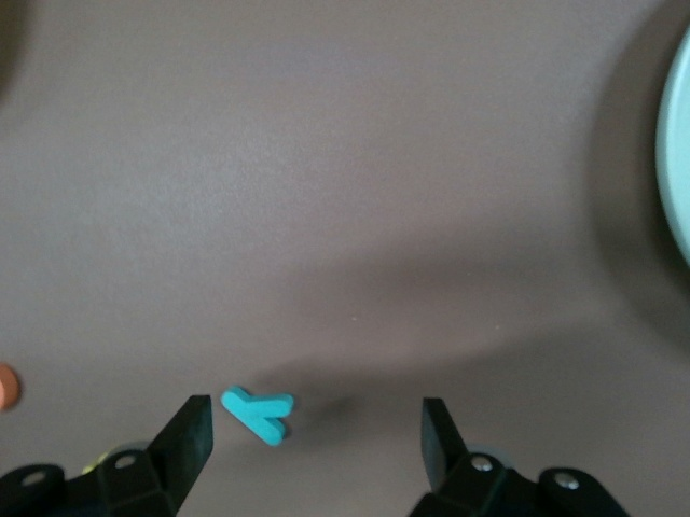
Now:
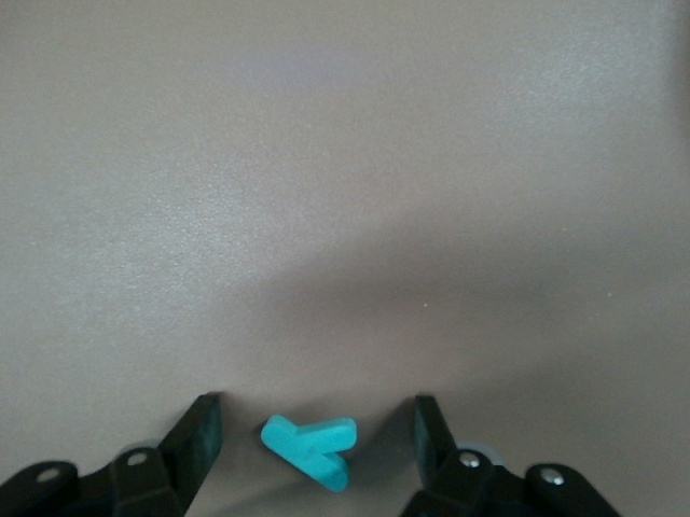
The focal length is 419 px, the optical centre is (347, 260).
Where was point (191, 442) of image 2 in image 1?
on the gripper
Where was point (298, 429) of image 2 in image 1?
[249, 397]
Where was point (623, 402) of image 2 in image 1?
[500, 407]
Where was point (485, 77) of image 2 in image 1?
[423, 143]
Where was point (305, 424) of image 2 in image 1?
[256, 395]
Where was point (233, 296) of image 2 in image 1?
[210, 294]
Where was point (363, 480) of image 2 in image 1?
[295, 441]
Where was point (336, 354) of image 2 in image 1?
[284, 346]
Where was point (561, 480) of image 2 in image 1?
on the gripper
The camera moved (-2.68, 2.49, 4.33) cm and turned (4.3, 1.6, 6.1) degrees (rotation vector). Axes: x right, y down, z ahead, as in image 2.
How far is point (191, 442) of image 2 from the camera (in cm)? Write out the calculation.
Match in image 1: it moves with the camera, so can't triangulate
Depth ~ 12.5 cm
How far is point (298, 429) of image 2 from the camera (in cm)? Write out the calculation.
Match in image 1: (249, 397)
Lens distortion: small
Corrected for the turn = (249, 397) rotated by (-4.3, -1.6, -6.1) degrees = (251, 445)
Shift in x = 251 - 298 = -47 px
Pixels from centre = 251 - 347 = -96 px
Depth = (focal length * move right - pixels from centre * move ahead) / shift = (419 * (-2.68) - (-96) * 4.33) / (-47) = (-1122.92 - (-415.68)) / (-47) = -707.24 / (-47) = 15.0 cm
